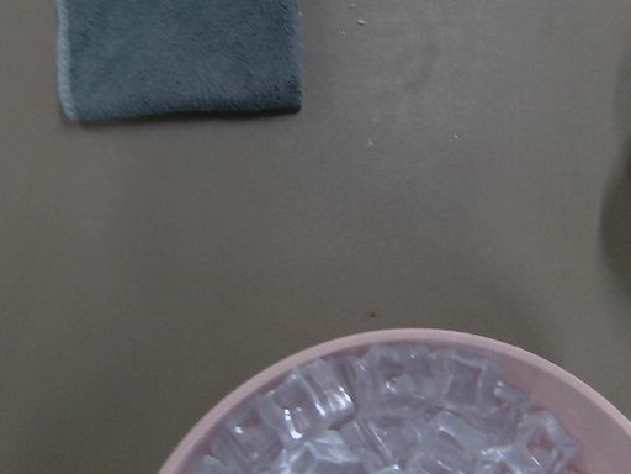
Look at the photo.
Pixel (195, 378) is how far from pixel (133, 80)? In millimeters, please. Approximately 154 mm.
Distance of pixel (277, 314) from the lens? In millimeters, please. Approximately 289 mm.
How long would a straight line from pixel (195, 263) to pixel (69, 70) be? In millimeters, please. Approximately 118 mm.
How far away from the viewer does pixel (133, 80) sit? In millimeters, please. Approximately 292 mm.
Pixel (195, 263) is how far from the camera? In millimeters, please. Approximately 290 mm.
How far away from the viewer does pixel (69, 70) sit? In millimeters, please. Approximately 292 mm.
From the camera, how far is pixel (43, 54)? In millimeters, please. Approximately 298 mm.
